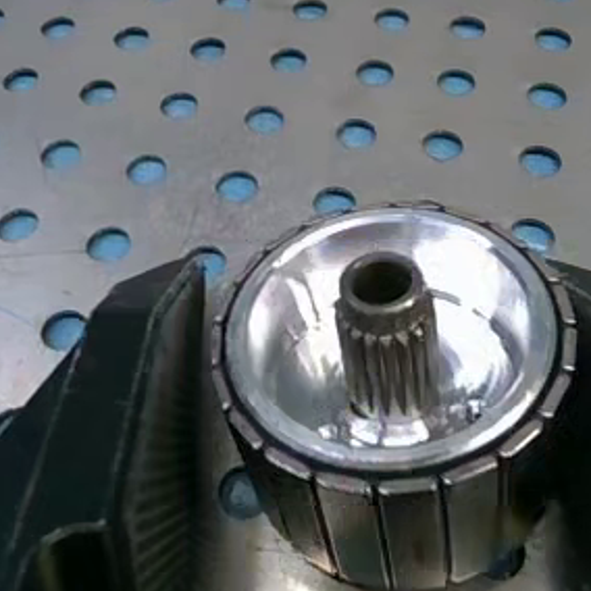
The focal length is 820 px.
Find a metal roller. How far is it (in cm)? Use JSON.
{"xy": [396, 342], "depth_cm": 7.8}
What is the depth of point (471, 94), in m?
0.138
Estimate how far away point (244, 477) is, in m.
0.097
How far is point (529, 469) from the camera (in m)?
0.079
